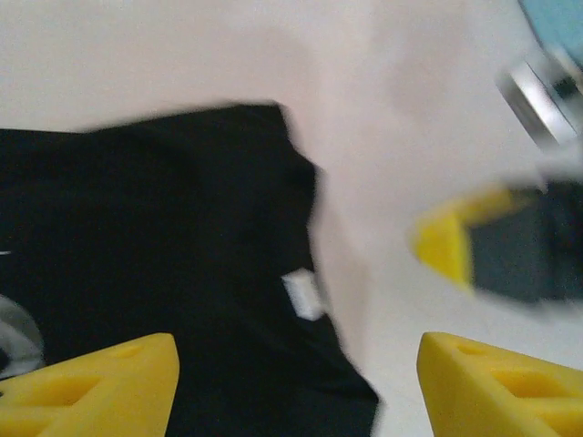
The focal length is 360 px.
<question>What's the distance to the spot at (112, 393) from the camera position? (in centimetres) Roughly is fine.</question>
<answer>Its depth is about 6cm.</answer>
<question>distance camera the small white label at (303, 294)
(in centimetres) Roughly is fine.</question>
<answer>Maybe 22cm.</answer>
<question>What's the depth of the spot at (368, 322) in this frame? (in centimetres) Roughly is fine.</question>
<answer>Roughly 27cm.</answer>
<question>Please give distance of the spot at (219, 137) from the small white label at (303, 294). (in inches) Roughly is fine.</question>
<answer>approx 4in</answer>
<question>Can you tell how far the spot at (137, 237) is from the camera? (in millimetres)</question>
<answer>Looks like 212mm.</answer>
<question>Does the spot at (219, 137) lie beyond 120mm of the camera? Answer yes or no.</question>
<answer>Yes</answer>
